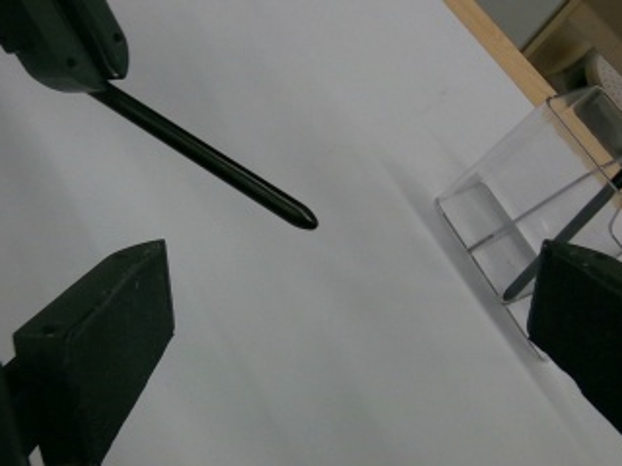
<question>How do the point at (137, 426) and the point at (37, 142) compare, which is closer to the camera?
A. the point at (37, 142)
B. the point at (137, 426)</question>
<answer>B</answer>
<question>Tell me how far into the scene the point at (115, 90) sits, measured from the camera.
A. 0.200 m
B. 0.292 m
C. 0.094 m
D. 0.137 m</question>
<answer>D</answer>
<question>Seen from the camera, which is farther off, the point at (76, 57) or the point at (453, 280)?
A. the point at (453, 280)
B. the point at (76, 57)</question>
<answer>A</answer>
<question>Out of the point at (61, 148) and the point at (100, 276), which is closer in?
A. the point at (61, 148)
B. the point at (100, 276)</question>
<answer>B</answer>
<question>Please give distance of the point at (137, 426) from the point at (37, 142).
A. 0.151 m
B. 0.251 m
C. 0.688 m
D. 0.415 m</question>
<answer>A</answer>
